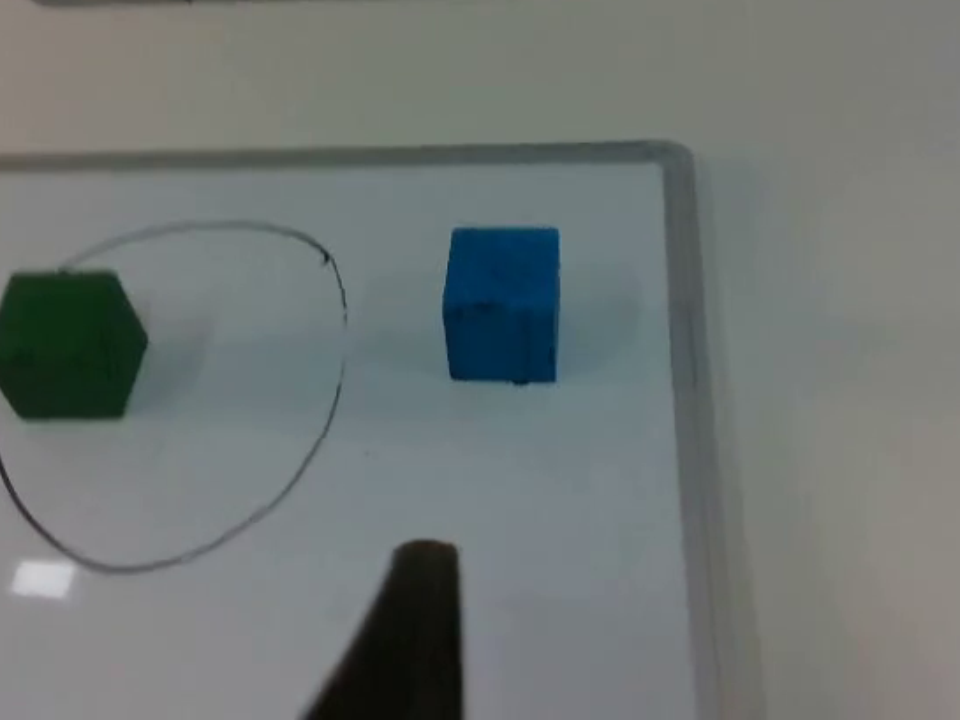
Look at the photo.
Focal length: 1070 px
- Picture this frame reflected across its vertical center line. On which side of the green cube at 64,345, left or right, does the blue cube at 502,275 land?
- Left.
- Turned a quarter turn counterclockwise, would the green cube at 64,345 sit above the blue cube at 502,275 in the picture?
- No.
